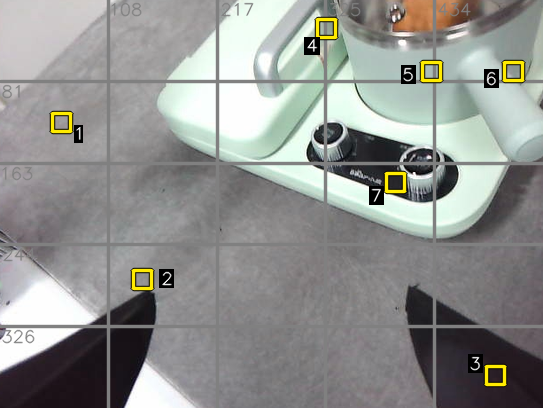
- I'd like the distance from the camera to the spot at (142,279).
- 17.2 inches
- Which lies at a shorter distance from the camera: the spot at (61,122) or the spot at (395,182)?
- the spot at (395,182)
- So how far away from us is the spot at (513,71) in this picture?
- 12.2 inches
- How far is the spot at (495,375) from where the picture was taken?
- 3.0 inches
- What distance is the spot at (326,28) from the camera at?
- 16.0 inches
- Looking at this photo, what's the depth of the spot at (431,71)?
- 11.7 inches
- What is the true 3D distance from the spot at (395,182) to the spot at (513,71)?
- 4.8 inches
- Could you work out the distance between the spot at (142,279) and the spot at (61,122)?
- 15.0 inches
